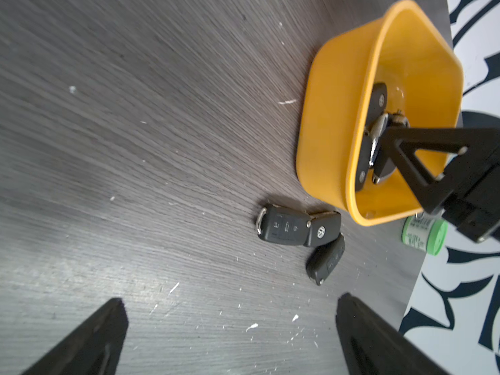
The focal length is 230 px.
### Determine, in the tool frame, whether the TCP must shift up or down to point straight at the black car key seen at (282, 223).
Go down.

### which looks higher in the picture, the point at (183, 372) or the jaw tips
In the picture, the jaw tips appear higher than the point at (183, 372).

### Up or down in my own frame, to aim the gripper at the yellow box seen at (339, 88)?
Move the gripper up.

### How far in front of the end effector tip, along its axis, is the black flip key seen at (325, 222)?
Still 5.5 in.

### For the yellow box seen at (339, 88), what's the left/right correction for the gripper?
Around 3.4 in right.

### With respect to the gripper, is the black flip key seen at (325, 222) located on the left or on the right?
Pretty sure it's right.

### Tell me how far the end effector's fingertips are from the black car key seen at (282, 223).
roughly 4.9 in

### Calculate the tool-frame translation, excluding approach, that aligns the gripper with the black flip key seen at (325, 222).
It's 4.2 in right and 2.3 in down.

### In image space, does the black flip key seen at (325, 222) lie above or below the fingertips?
In the photo, the black flip key seen at (325, 222) is above the fingertips.

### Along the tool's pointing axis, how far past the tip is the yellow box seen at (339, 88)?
Approx. 5.0 in.

